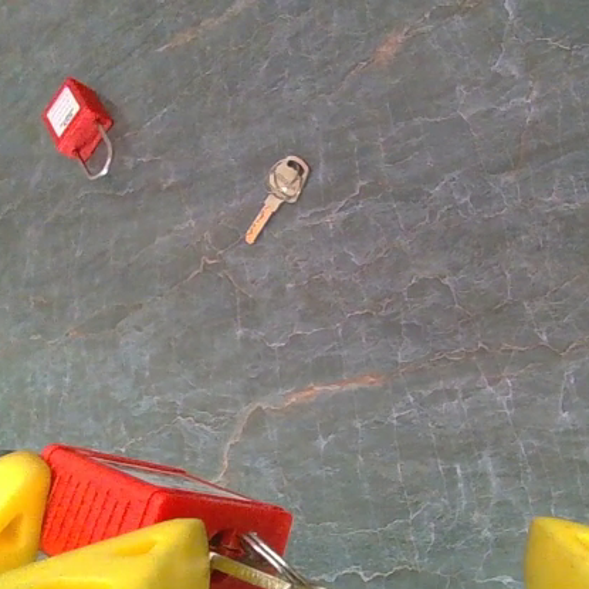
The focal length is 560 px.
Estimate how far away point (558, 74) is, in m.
0.233
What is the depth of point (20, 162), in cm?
44.2
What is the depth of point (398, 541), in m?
0.236
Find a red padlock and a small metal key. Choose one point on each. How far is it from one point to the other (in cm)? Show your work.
Red padlock: at (77, 119), depth: about 37.5 cm
Small metal key: at (288, 176), depth: about 29.4 cm
Gap in the image plane: about 16.8 cm
Depth gap = 37.5 - 29.4 = 8.1 cm
Straight-line distance = sqrt(gap in the image plane^2 + depth gap^2) = sqrt(16.8^2 + 8.1^2) = 18.7 cm
